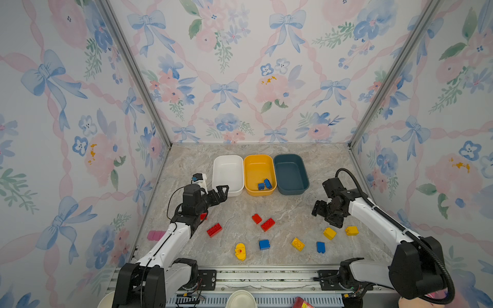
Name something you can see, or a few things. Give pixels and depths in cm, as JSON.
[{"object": "yellow plastic container", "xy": [259, 175], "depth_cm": 106.0}, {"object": "blue lego brick tilted", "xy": [268, 185], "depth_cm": 100.2}, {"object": "white plastic container", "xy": [224, 167], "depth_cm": 114.2}, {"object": "dark teal plastic container", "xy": [292, 177], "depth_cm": 106.6}, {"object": "blue lego brick", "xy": [320, 245], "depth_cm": 84.2}, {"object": "yellow lego brick", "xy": [350, 230], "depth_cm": 85.4}]
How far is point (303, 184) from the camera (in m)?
1.03
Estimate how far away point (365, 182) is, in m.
1.10
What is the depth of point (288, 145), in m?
1.23
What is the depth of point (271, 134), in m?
1.22
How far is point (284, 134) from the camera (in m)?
1.22
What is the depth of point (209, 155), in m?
1.18
